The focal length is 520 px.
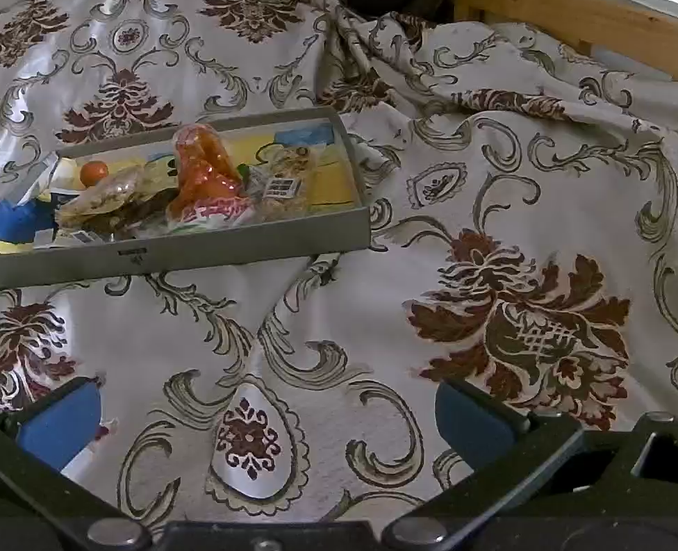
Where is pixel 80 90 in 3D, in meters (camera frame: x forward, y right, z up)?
(0.642, -0.364, 0.265)

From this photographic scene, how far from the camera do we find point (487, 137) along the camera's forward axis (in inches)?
18.01

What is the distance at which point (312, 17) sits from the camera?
79.5 centimetres

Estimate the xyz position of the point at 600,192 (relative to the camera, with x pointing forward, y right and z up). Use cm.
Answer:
(36.4, 20.5, 6.2)

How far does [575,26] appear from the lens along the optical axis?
0.515m

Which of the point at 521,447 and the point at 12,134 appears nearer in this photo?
the point at 521,447

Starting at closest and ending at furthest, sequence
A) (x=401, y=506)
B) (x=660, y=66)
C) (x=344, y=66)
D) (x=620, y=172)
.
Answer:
(x=401, y=506)
(x=620, y=172)
(x=660, y=66)
(x=344, y=66)

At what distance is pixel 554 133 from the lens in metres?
0.427

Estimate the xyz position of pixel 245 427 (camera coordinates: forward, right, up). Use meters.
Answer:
(0.262, -0.047, -0.080)

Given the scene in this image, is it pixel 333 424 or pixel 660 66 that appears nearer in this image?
pixel 333 424

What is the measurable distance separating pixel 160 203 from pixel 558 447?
41.9 cm

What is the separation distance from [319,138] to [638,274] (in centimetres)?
37.6

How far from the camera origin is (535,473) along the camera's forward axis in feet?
0.232

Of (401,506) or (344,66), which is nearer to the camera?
(401,506)

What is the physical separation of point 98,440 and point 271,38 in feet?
2.148

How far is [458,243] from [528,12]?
40.0cm

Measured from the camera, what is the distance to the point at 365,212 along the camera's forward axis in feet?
1.264

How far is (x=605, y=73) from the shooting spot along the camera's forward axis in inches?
17.56

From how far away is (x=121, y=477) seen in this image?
255 mm

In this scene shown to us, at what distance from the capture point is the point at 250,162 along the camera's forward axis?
554 mm

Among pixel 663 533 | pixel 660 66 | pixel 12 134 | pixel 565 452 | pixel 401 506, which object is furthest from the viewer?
pixel 12 134

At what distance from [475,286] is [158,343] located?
228mm

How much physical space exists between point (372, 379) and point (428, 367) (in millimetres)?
36
